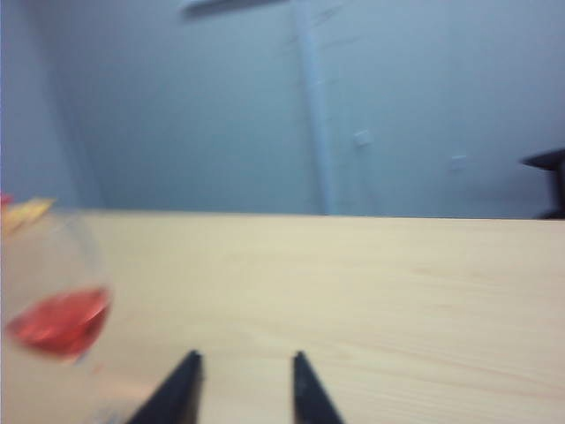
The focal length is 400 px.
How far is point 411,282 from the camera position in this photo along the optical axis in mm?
524

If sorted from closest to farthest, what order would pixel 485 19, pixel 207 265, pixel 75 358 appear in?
pixel 75 358, pixel 207 265, pixel 485 19

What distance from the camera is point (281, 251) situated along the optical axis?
2.174 feet

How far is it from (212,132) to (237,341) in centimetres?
175.7

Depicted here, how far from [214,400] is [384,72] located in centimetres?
164.2

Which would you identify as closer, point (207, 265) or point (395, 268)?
point (395, 268)

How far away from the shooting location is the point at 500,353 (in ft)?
1.265

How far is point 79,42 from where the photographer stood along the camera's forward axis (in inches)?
82.27

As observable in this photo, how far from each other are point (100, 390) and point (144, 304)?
15.9 cm

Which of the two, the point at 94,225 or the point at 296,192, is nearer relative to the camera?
the point at 94,225

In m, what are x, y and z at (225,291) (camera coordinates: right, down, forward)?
(-0.087, 0.113, 0.560)

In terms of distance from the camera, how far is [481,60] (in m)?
1.591

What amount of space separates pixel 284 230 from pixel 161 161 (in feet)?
5.498

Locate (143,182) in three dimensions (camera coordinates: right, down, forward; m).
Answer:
(-0.833, -0.164, 2.325)

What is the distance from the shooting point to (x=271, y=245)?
2.265 ft

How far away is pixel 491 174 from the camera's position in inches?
67.72

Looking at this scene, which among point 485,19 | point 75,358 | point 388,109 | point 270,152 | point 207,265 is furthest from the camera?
point 270,152

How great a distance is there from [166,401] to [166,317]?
18.40 inches

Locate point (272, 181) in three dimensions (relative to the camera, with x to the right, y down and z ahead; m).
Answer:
(-0.080, -0.153, 2.102)

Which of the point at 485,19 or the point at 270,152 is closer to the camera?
the point at 485,19

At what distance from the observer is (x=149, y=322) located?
512mm

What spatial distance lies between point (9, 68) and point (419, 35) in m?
1.816

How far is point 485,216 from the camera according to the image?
1.794 metres
